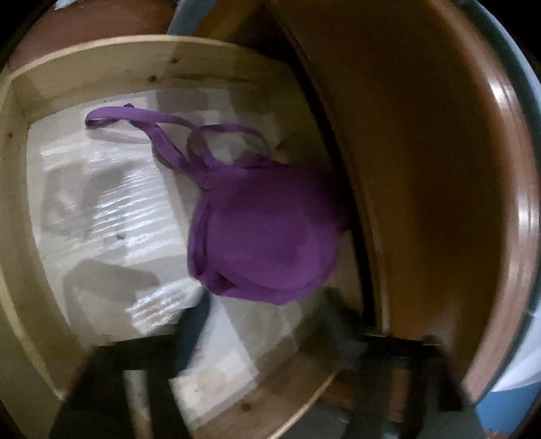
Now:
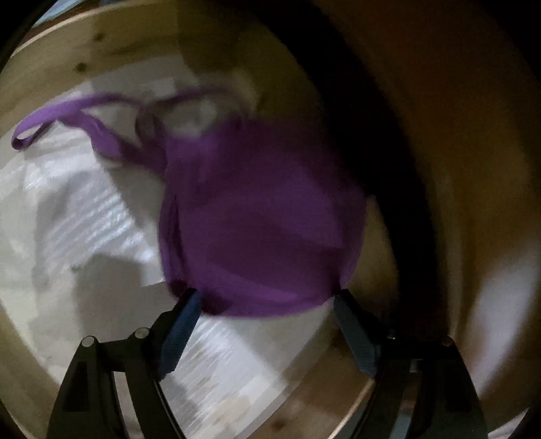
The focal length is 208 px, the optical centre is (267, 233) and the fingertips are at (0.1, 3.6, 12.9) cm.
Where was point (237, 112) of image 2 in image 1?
[262, 150]
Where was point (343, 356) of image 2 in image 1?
[308, 358]
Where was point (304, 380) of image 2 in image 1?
[273, 372]
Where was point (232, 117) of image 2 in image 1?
[258, 153]
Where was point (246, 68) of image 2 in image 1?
[275, 116]
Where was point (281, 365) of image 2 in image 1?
[256, 354]
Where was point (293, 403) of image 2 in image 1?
[261, 390]
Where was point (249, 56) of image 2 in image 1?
[280, 107]
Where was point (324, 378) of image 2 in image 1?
[289, 373]
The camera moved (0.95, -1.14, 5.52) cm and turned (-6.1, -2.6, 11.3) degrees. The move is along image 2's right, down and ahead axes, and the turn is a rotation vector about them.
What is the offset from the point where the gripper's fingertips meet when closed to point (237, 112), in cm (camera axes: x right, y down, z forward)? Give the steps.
Same point in image 1: (262, 150)
Lens distortion: too large to triangulate
Depth by eye: about 15.6 cm
Right of the camera: about -2.5 cm
Down from the camera: about -10.4 cm
From the fingertips = (right, down, depth) - fingertips = (-2.5, -10.4, 15.6) - (0.1, 3.6, 12.9) = (-2.6, -14.0, 2.7) cm
Between the fingers? no
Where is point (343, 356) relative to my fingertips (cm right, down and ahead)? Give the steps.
Same point in image 1: (308, 358)
Lens distortion: too large to triangulate
Depth by eye: about 18.2 cm
Right of the camera: about 8.2 cm
Down from the camera: about 13.1 cm
From the fingertips = (right, down, depth) - fingertips = (8.2, 13.1, 18.2) - (0.1, 3.6, 12.9) = (8.1, 9.5, 5.3) cm
Between the fingers? no
